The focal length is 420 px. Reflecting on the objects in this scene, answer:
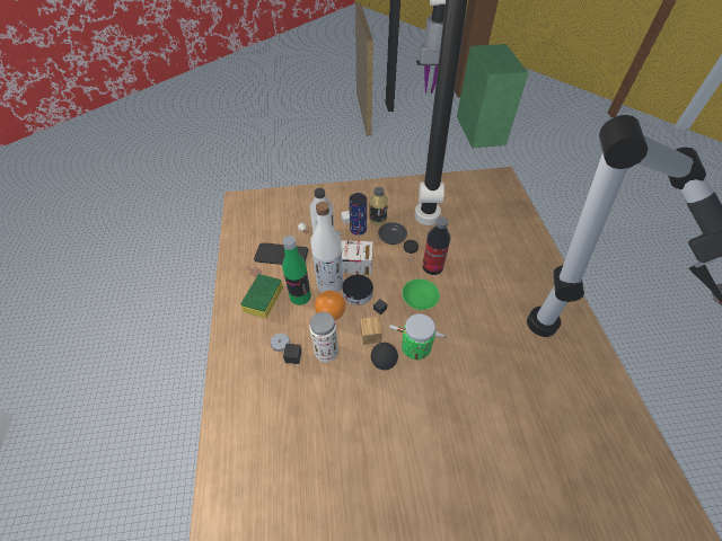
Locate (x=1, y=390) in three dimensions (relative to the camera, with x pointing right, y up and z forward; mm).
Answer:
(-1541, -515, 1805)

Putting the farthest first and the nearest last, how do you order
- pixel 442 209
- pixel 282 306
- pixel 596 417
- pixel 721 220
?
pixel 442 209, pixel 282 306, pixel 596 417, pixel 721 220

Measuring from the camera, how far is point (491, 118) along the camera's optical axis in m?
2.69

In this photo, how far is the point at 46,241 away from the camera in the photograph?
92.05 inches

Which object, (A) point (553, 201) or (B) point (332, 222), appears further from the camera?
(A) point (553, 201)

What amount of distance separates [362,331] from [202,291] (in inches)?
53.05

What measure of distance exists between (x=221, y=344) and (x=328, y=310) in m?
0.29

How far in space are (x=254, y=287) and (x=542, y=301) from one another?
0.79 meters

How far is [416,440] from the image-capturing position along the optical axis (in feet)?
3.06

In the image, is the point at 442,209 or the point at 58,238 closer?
the point at 442,209

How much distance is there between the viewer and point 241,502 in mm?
857

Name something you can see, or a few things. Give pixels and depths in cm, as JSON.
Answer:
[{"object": "can", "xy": [358, 213], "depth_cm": 123.6}, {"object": "bowl", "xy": [421, 294], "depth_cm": 116.9}, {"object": "bottle", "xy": [326, 251], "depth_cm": 102.9}]

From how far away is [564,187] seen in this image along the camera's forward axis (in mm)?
2603

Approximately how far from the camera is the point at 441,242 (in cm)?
111.1

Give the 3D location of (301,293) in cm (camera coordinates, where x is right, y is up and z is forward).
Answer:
(-15.7, -6.1, 111.4)

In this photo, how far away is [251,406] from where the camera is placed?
98.0 cm

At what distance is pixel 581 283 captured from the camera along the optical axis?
3.078 feet

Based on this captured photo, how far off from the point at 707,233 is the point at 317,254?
2.783 feet
